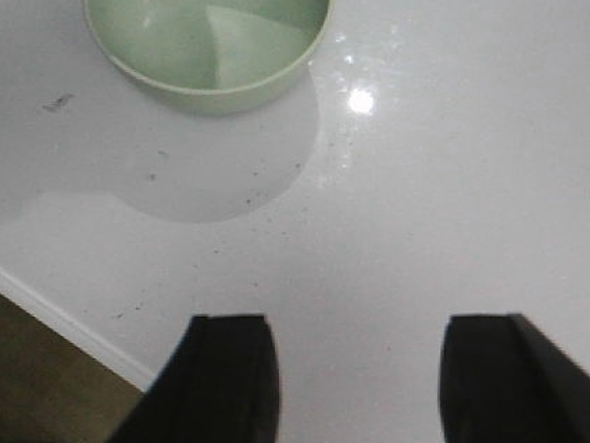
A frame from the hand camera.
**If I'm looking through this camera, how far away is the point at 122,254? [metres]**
0.375 metres

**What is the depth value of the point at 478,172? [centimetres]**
39.4 centimetres

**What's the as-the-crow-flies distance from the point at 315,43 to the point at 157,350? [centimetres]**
17.8 centimetres

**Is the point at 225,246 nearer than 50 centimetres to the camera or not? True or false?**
True

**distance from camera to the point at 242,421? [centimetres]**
8.9 centimetres

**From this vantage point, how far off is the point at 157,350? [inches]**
14.0 inches

